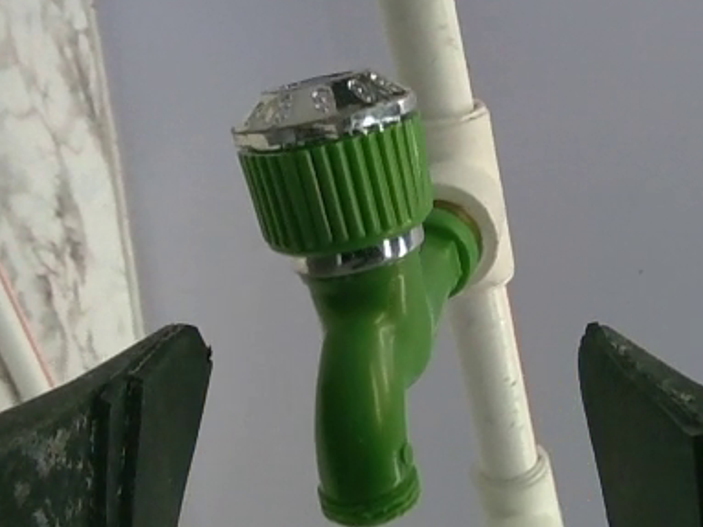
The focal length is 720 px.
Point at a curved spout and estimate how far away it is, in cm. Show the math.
Pixel: (380, 314)
Opposite edges: (330, 519), (393, 263)
Size in the image = sqrt((393 - 330)^2 + (519 - 263)^2) = 264 px
Real size: about 5.1 cm
Distance from the camera = focal length * real size / size in the image = 720 * 5.1 / 264 = 13.9 cm
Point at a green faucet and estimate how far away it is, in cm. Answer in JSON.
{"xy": [331, 149], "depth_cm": 13.2}
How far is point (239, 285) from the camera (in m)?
0.721
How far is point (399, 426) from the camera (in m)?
0.141
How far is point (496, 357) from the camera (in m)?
0.269
